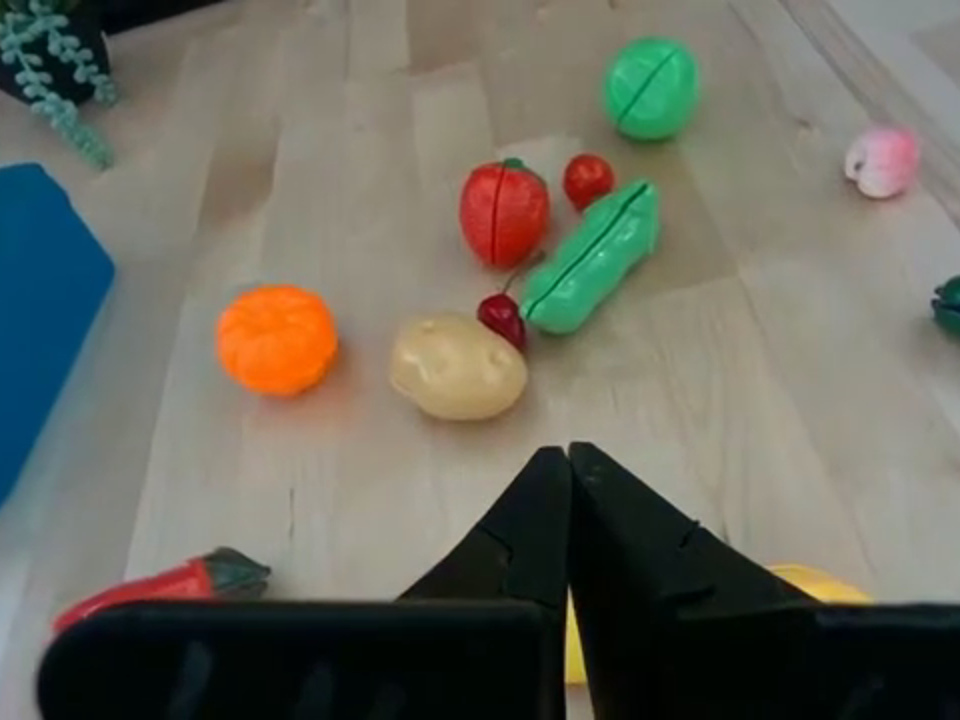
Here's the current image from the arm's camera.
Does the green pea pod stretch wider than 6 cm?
no
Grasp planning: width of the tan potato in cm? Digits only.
5.5
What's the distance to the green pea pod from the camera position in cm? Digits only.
26.7
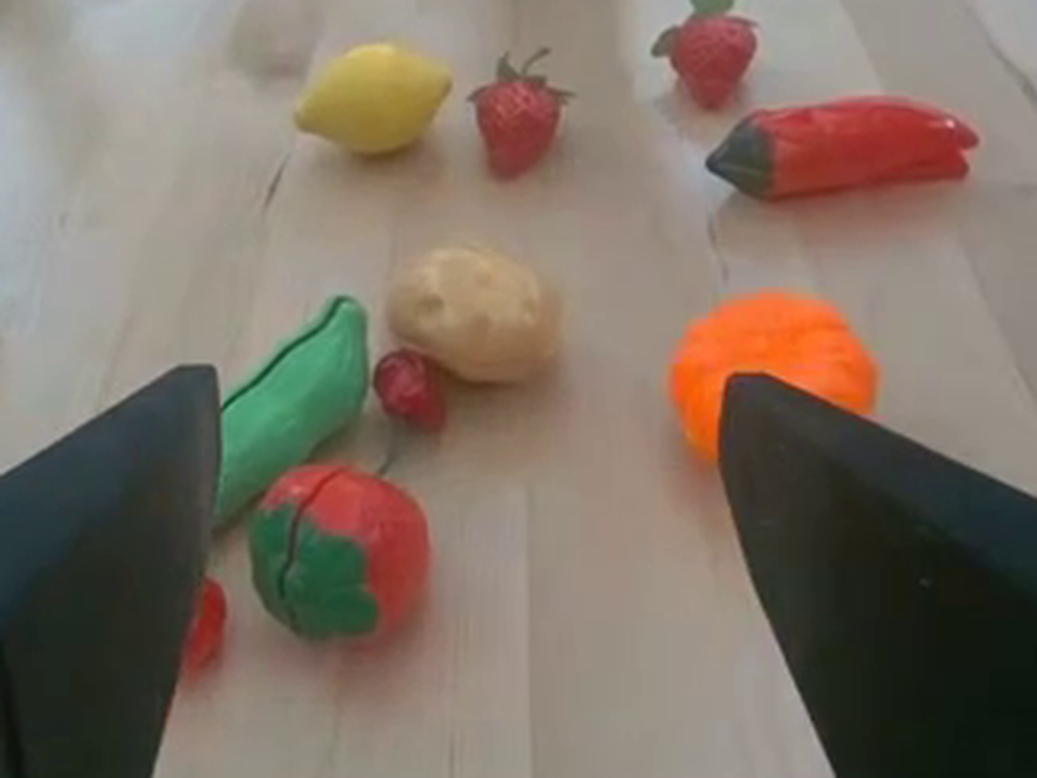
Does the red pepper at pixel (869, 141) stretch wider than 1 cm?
yes
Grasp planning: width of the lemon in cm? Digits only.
4.7
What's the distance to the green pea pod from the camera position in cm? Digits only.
29.9
